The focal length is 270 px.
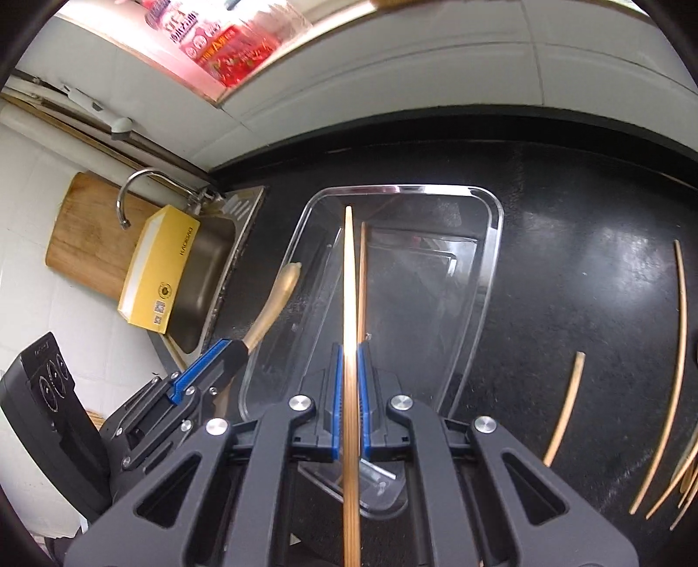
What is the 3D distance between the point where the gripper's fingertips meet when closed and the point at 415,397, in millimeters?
112

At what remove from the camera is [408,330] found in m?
0.23

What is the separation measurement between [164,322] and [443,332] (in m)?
0.63

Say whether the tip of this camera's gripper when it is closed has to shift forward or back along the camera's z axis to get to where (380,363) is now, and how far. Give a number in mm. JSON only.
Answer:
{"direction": "forward", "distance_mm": 108}

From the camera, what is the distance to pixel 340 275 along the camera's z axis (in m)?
0.29

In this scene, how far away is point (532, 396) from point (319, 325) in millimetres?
221

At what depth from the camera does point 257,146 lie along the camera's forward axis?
456 mm

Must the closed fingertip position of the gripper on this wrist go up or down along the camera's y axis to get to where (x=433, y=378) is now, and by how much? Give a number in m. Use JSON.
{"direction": "down", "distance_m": 0.040}

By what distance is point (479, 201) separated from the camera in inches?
7.30

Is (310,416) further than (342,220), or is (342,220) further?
(342,220)

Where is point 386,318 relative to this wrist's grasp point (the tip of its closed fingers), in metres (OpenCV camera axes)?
(0.032, -0.007, 0.118)

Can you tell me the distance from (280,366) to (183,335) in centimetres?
35.1

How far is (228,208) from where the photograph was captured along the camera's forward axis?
525 millimetres

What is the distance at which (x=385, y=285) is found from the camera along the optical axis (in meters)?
0.26

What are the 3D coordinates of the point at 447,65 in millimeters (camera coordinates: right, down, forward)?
(94, -213, 179)

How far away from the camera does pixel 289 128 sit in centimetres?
37.1

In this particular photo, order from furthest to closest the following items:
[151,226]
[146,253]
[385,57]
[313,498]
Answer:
[151,226] > [146,253] > [313,498] > [385,57]

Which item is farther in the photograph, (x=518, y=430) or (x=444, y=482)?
(x=518, y=430)

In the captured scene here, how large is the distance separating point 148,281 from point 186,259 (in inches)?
4.72

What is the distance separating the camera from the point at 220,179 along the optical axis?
0.64m

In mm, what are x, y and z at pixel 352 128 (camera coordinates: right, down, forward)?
(3, -215, 318)

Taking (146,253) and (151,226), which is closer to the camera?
(146,253)

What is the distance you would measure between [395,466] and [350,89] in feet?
1.31

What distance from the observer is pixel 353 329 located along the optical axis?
12.8 cm

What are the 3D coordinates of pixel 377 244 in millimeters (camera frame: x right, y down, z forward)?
(28, -44, 277)

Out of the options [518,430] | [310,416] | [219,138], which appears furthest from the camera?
[219,138]
